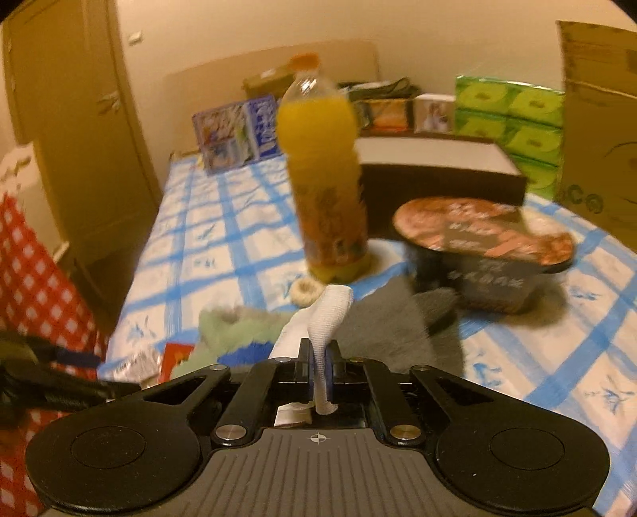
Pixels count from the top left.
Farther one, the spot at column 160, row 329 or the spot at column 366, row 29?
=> the spot at column 366, row 29
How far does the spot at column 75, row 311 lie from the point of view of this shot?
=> 577 millimeters
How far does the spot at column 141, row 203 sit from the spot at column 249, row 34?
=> 1266 millimeters
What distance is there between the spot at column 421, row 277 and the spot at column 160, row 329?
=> 325 millimeters
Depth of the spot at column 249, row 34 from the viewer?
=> 1300 millimeters
